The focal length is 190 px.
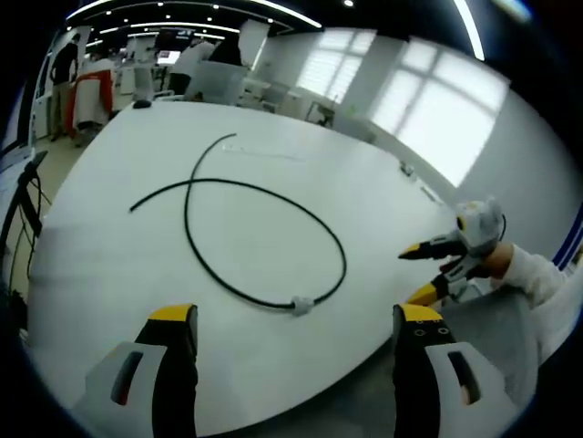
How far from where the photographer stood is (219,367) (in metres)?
0.156

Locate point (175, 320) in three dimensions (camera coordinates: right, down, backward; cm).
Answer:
(-5.8, 4.9, -7.1)

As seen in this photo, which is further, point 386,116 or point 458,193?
point 386,116

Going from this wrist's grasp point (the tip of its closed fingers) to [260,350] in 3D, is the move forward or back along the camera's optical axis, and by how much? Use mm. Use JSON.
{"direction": "forward", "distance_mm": 74}

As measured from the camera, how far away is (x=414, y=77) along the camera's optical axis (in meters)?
1.678

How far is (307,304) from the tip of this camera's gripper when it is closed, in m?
0.138

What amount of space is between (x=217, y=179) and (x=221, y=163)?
0.079m

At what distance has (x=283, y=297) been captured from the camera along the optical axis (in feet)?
0.843

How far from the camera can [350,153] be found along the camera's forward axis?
1.015m

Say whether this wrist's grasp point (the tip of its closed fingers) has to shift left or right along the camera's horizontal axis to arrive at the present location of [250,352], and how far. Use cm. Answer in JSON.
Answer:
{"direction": "left", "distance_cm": 5.5}

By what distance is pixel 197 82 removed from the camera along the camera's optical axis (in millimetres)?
1090

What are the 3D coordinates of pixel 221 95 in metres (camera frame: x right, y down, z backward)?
(-0.546, -0.943, -1.163)

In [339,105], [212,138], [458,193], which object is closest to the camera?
[212,138]

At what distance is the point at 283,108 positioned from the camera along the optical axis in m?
2.862

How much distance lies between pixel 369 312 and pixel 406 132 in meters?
2.591

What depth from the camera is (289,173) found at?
1.741ft

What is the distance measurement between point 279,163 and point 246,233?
0.309 m

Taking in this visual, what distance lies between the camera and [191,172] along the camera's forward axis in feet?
1.225

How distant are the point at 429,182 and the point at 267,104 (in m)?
2.473

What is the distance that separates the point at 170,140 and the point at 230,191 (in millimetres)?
287

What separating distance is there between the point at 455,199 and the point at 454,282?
7.405ft

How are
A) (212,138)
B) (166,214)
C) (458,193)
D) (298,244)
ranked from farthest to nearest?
(458,193) → (212,138) → (298,244) → (166,214)

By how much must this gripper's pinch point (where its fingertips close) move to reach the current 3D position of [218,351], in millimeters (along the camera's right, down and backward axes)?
(-89, 90, -54)

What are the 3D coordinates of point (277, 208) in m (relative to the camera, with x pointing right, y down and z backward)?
(-0.035, -0.025, -0.398)

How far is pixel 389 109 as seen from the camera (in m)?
2.157

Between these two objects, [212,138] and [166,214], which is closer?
[166,214]
